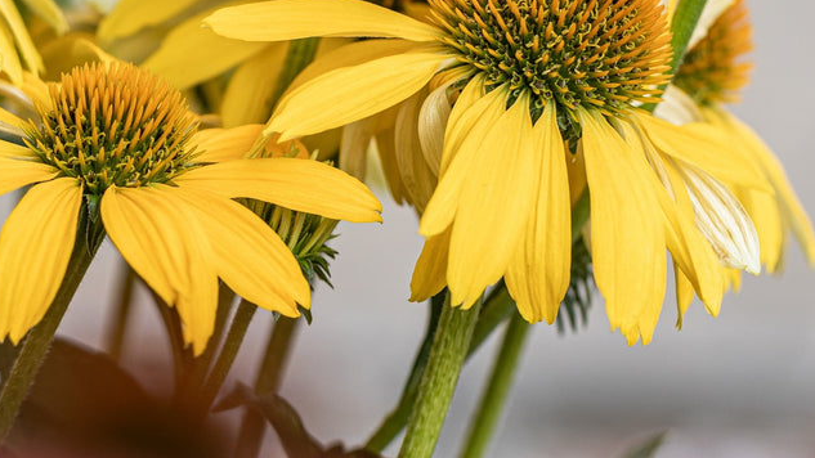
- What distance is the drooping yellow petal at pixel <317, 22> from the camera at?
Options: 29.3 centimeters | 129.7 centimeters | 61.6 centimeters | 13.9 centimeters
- 29.3 centimeters
